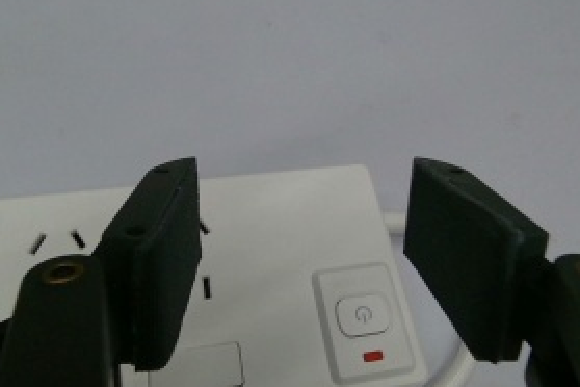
What is the camera-relative position of the strip, in centimeters, with the axes x right, y down, z forward? -> -0.2, 2.3, 16.2
The camera defines the axes x right, y down, z forward. What's the position of the red light relative to it in centimeters? -> 3.2, 5.5, 14.7
Report x, y, z in centimeters for the power button, relative to the camera, with axes x right, y down, z forward. -> 3.1, 4.2, 15.3
